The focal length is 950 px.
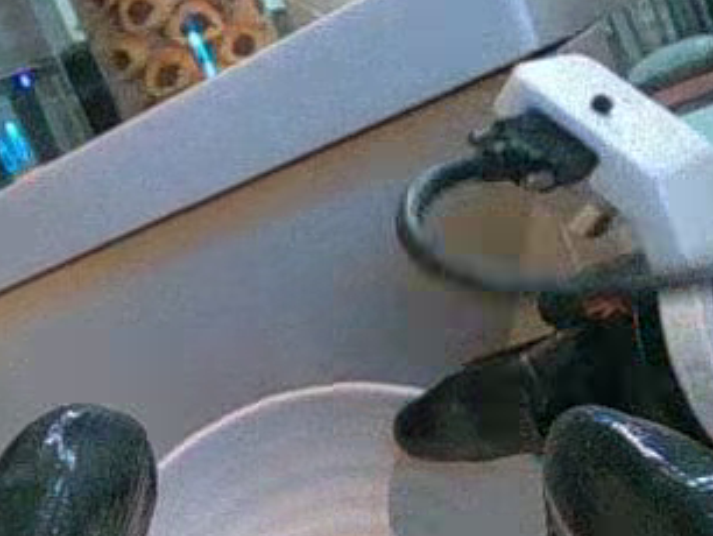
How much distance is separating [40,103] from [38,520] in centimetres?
49.2

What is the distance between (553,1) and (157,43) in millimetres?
245

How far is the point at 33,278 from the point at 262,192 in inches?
4.45

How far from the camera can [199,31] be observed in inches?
19.52

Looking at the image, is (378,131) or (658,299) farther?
(378,131)

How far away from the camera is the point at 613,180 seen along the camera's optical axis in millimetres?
233

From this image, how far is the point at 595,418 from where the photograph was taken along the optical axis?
9.9cm

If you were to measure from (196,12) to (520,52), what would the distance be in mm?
256

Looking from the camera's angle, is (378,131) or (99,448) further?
(378,131)

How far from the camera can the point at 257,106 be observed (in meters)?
0.328

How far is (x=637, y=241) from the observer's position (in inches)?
9.25

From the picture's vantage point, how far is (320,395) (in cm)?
32.5

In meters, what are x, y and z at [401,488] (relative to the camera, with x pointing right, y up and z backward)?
(0.015, -0.075, -0.322)

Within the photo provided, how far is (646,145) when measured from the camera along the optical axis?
0.235 m

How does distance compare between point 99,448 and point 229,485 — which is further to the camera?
point 229,485

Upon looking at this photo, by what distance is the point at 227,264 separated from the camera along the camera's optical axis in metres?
0.381

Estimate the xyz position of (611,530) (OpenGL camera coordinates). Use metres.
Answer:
(0.024, -0.024, -0.089)

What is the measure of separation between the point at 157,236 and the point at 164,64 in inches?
5.74

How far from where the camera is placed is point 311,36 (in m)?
0.314

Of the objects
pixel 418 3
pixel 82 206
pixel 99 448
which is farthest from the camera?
pixel 82 206

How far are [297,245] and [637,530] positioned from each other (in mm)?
290

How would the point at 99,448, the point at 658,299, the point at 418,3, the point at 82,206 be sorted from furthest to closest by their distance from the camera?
the point at 82,206 → the point at 418,3 → the point at 658,299 → the point at 99,448

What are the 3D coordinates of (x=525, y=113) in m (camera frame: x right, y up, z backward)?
(0.041, 0.037, -0.244)
